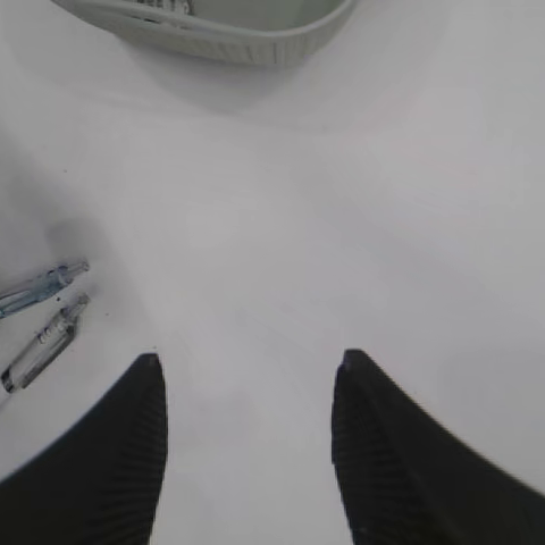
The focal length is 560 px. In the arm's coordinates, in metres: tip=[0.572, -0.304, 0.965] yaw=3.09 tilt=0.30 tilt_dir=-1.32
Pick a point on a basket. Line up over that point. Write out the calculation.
Basket: pixel (267, 33)
Where the gripper would land: (269, 253)
Gap right in the image ~ 0.000 m
Gap up in the image ~ 0.092 m
Image right, in the arm's axes = (cos(yaw), sin(yaw)) = (cos(3.09), sin(3.09)) = (-0.999, 0.052)
Image up, in the arm's axes = (-sin(yaw), cos(yaw)) = (-0.052, -0.999)
Move = gap right * image right + gap up * image up = 0.000 * (-0.999, 0.052) + 0.092 * (-0.052, -0.999) = (-0.005, -0.092) m
Target = tip + move = (0.572, -0.304) + (-0.005, -0.092) = (0.567, -0.396) m
Length of the move = sqrt((-0.005)**2 + (-0.092)**2) = 0.092 m
Lined up to begin with (within 0.02 m)? 0.092 >= 0.02, so no
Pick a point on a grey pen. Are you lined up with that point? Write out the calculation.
Grey pen: pixel (56, 337)
Where the gripper would land: (269, 253)
Gap right in the image ~ -0.114 m
Gap up in the image ~ -0.045 m
Image right, in the arm's axes = (cos(yaw), sin(yaw)) = (cos(3.09), sin(3.09)) = (-0.999, 0.052)
Image up, in the arm's axes = (-sin(yaw), cos(yaw)) = (-0.052, -0.999)
Move = gap right * image right + gap up * image up = -0.114 * (-0.999, 0.052) + (-0.045) * (-0.052, -0.999) = (0.116, 0.039) m
Target = tip + move = (0.572, -0.304) + (0.116, 0.039) = (0.688, -0.265) m
Length of the move = sqrt(0.116**2 + 0.039**2) = 0.122 m
Lined up (within 0.02 m)? 0.122 >= 0.02, so no
